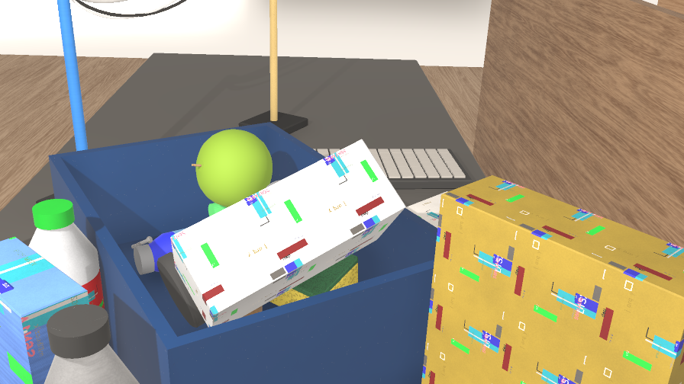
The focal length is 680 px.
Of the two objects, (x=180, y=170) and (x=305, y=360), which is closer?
(x=305, y=360)

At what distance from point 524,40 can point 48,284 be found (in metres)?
1.212

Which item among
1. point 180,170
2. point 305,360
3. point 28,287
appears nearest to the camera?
point 28,287

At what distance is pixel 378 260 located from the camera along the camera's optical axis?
0.673 m

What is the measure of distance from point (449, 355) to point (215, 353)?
16.2cm

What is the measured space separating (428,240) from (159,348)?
252 millimetres

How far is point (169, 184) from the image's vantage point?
31.34 inches

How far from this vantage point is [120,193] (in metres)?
0.769

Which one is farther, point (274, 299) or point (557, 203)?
point (274, 299)

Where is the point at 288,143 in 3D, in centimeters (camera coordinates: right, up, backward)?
(-6.3, 5.6, -79.5)

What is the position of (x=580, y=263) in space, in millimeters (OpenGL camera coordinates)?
(133, -40, -380)

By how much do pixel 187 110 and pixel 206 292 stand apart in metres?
0.859

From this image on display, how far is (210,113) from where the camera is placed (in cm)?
126.3

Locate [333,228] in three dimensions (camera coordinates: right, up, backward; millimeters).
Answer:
(-6, -27, -502)

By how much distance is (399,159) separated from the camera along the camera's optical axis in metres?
1.033

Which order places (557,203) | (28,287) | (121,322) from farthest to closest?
(121,322)
(557,203)
(28,287)

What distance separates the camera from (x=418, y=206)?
72.8 cm

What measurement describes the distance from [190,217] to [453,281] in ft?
1.482

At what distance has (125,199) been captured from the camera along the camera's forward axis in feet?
2.541

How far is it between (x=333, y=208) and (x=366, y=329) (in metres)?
0.097

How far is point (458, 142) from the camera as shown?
3.825 ft

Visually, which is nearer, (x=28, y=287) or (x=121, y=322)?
(x=28, y=287)

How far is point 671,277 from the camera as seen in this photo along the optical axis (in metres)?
0.358
